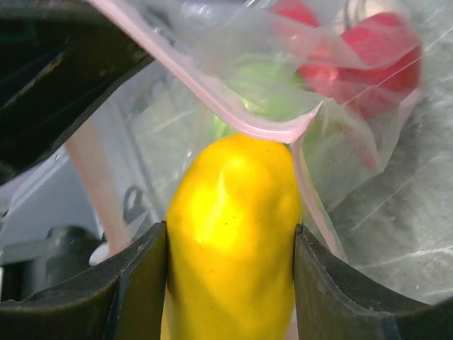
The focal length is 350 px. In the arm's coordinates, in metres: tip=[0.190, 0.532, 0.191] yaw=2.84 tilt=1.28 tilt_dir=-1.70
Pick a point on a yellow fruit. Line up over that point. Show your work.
Yellow fruit: pixel (234, 214)
Spot straight below the gripper: (233, 232)
Offset right in the picture ≈ 0.015 m
Offset up in the picture ≈ 0.000 m
Picture right, in the arm's axes = (cos(yaw), sin(yaw)) = (cos(2.84), sin(2.84)) = (-0.955, 0.297)
Picture up, in the arm's axes = (-sin(yaw), cos(yaw)) = (-0.297, -0.955)
Move = offset right * picture right + offset up * picture up = 0.015 * (-0.955, 0.297) + 0.000 * (-0.297, -0.955) = (-0.014, 0.004) m
New position = tip + move = (0.190, 0.532) + (-0.014, 0.004) = (0.176, 0.536) m
Length of the move = sqrt((-0.014)^2 + 0.004^2) = 0.015 m
Lined up already (within 0.02 m)? 0.015 < 0.02, so yes
